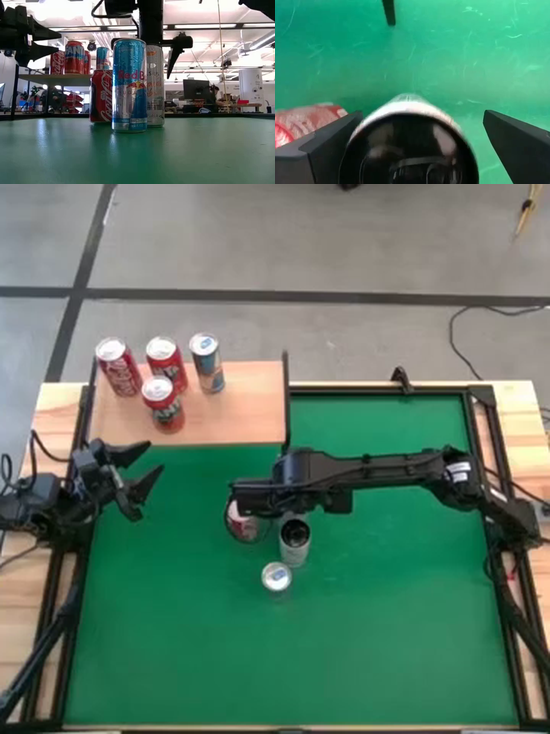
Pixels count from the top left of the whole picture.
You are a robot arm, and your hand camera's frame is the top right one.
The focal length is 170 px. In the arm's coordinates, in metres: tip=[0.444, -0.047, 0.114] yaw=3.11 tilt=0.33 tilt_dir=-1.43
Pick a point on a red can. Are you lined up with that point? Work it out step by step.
Red can: at (292, 124)
Where the gripper would land: (428, 120)
Error right in the image ≈ -0.105 m
Error up in the image ≈ -0.008 m
Image right, in the arm's axes = (cos(yaw), sin(yaw)) = (cos(3.11), sin(3.11)) = (-1.000, 0.032)
Image up, in the arm's axes = (-sin(yaw), cos(yaw)) = (-0.032, -1.000)
Move = error right × image right + error up × image up = -0.105 × (-1.000, 0.032) + (-0.008) × (-0.032, -1.000) = (0.105, 0.005) m
Goal = tip + move = (0.444, -0.047) + (0.105, 0.005) = (0.549, -0.042) m
Distance to move = √(0.105² + 0.005²) = 0.105 m
Lined up (within 0.02 m)? 0.105 ≥ 0.02, so no
